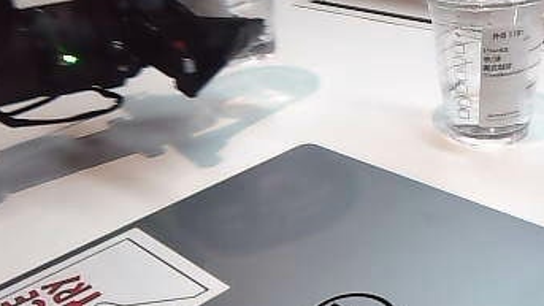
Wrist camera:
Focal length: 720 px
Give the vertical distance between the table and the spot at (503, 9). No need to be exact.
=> Its height is 10cm.
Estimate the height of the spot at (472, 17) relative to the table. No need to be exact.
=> It's 9cm up.
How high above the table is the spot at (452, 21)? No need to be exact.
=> It's 9cm up.
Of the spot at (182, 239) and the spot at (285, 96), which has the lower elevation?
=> It's the spot at (285, 96).
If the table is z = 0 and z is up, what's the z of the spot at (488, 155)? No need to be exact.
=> Its height is 0cm.
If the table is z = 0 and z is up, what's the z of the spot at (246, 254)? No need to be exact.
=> It's 2cm up.
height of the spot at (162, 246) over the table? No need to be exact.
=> Its height is 2cm.
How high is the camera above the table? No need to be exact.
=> It's 22cm up.
